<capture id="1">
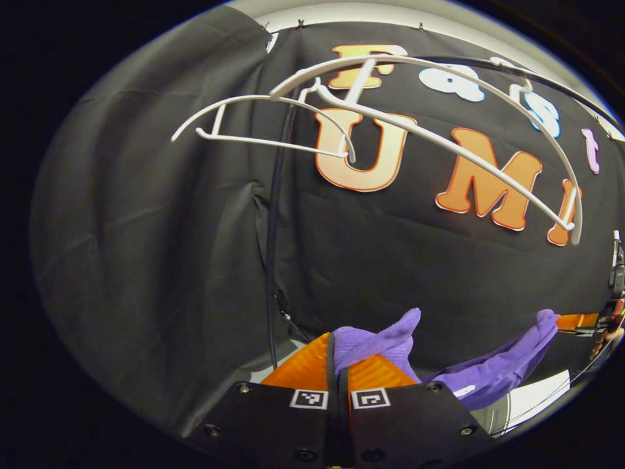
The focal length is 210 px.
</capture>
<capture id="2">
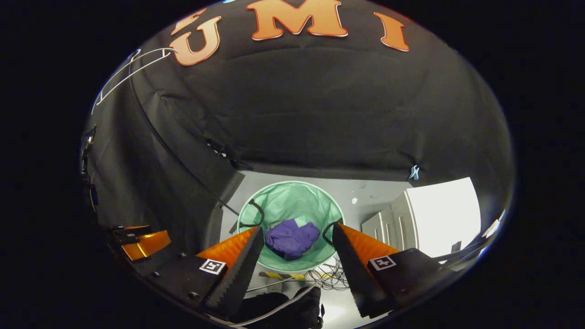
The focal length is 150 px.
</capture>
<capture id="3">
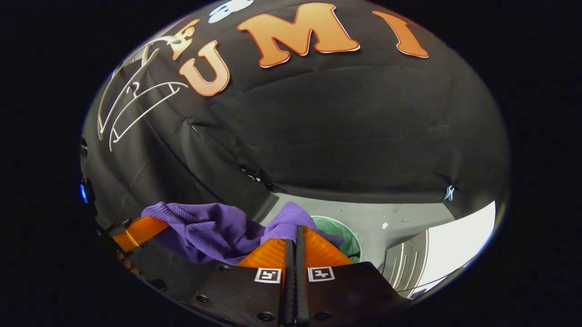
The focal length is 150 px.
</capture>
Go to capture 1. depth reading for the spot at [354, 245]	71.6cm.
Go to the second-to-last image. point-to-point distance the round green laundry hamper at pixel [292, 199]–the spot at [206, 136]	68.7cm.
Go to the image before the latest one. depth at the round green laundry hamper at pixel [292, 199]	62.0cm.
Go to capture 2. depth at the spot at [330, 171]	101.4cm.
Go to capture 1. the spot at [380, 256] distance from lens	67.2cm.
